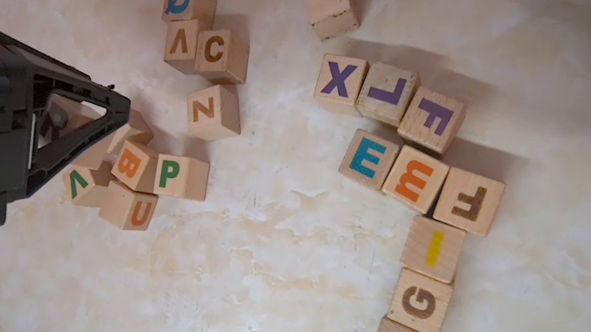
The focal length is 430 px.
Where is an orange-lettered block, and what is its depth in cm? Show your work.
Location: (419, 172)
Opposite edges: (392, 167), (438, 191)
Apparent size = sqrt((438 - 392)^2 + (191 - 167)^2) = 52 px
Actual size ≈ 2.9 cm
Depth = focal length * actual size / apparent size = 430 * 2.9 / 52 = 24.0 cm
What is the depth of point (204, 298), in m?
0.336
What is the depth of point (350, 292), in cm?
29.2
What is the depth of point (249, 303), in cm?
32.0
